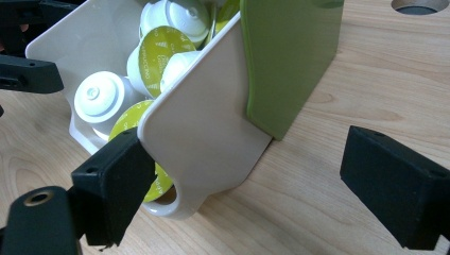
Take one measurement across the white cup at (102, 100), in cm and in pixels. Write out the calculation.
Physical size ≈ 4.1 cm
Edge pixels: (84, 119), (126, 77)
Size in the image = √((126 − 84)² + (119 − 77)²) = 59 px
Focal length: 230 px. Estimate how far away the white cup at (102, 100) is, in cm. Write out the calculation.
Distance from the camera = focal length × physical size / size in the image = 230 × 4.1 / 59 = 16.0 cm
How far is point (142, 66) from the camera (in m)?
0.146
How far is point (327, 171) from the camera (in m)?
0.165
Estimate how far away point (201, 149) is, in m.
0.104
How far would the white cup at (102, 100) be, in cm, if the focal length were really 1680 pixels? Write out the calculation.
Distance from the camera = focal length × physical size / size in the image = 1680 × 4.1 / 59 = 116.7 cm
